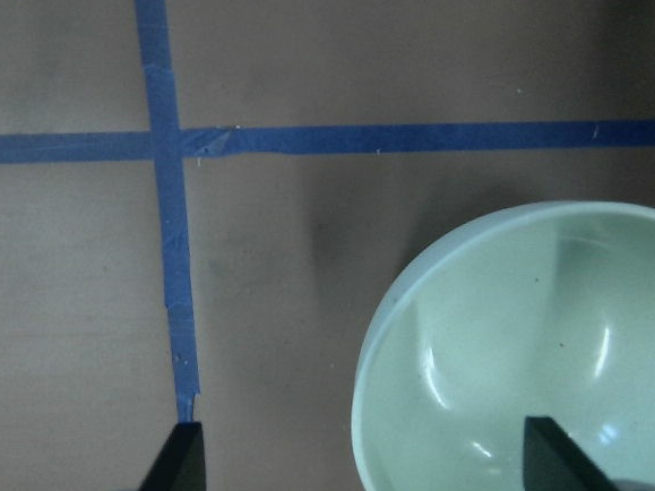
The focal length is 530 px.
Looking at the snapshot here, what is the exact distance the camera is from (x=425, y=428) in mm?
213

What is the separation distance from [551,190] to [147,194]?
0.153 meters

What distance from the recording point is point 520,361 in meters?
0.221

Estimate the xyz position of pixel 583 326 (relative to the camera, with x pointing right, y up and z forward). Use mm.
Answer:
(105, -33, 217)

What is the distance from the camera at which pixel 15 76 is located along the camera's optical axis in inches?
6.93

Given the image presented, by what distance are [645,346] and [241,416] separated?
16.3 cm

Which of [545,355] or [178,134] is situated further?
[545,355]

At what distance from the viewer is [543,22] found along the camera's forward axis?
0.608 ft

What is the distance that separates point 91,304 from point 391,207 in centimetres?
12.2

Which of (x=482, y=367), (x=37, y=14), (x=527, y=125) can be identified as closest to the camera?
(x=37, y=14)

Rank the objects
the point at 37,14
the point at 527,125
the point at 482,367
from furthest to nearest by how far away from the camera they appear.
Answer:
the point at 482,367
the point at 527,125
the point at 37,14

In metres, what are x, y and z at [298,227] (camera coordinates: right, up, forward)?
(-0.011, 0.007, 0.200)

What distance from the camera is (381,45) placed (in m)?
0.183

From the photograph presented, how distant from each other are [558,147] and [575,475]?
0.125 meters

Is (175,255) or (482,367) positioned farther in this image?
(482,367)

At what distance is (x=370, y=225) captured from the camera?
7.96 inches

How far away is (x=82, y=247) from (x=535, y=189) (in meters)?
0.173

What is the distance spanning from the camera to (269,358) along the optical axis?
8.48 inches

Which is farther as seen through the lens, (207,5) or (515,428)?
(515,428)

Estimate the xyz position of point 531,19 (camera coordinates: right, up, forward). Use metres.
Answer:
(0.072, 0.079, 0.185)

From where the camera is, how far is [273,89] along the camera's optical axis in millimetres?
184

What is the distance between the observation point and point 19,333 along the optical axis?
0.203 meters

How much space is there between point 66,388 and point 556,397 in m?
0.203
